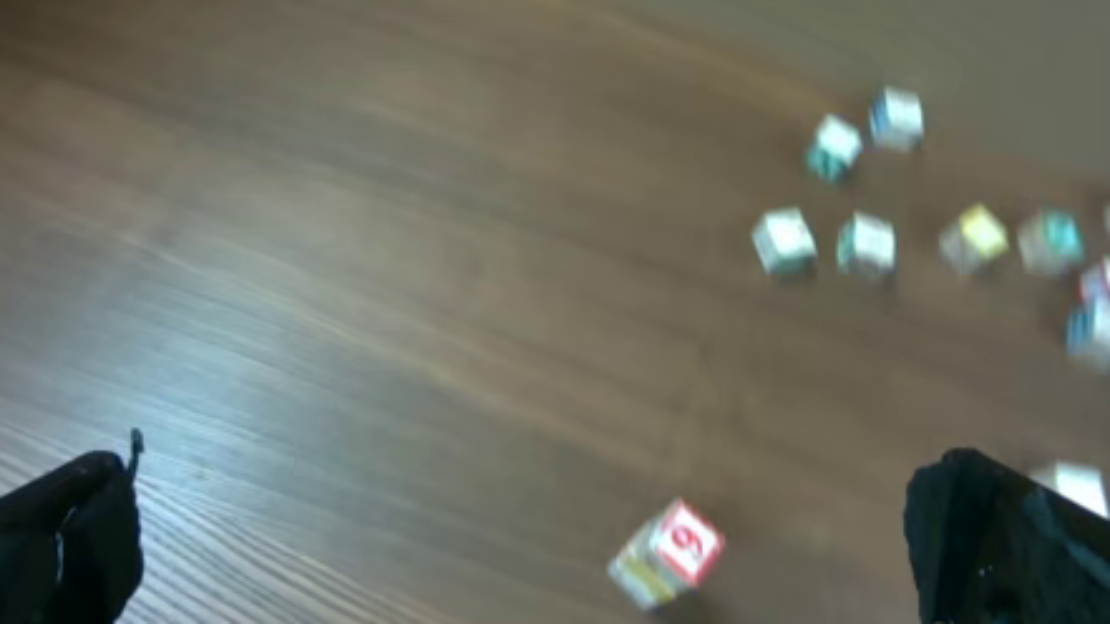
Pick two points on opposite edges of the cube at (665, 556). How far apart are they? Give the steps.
Physical size ≈ 3.8 cm
Endpoints: (639, 530), (696, 587)
Size in pixels = √((696 − 639)² + (587 − 530)²) = 81 px
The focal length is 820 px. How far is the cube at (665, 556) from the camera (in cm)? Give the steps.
Depth = focal length × physical size / size in pixels = 820 × 3.8 / 81 = 38.5 cm
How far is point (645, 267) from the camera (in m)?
0.59
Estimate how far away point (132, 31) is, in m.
0.64
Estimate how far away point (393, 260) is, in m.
0.57
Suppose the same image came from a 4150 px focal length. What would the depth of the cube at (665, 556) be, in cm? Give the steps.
Depth = focal length × physical size / size in pixels = 4150 × 3.8 / 81 = 194.7 cm
